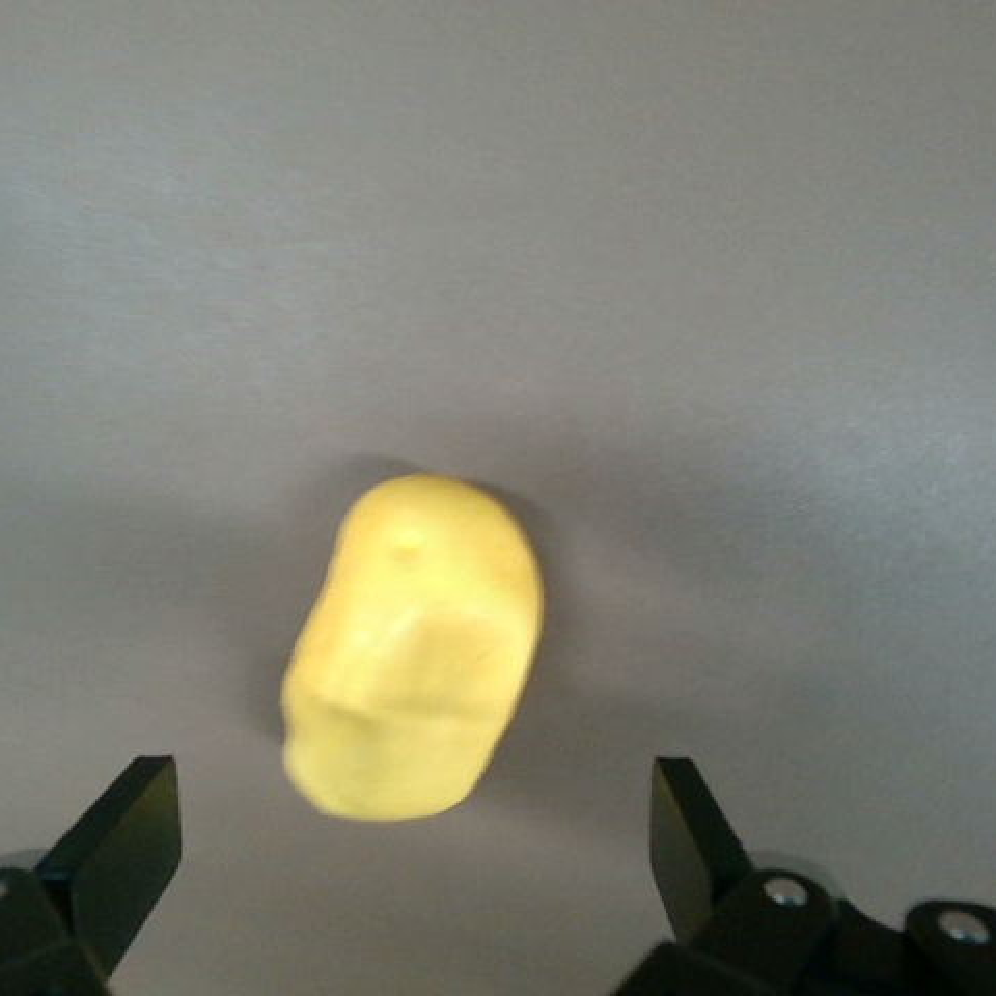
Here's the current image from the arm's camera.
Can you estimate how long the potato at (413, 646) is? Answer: 8.1 cm.
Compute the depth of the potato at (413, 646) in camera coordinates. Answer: 17.6 cm.
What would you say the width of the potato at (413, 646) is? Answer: 5.2 cm.
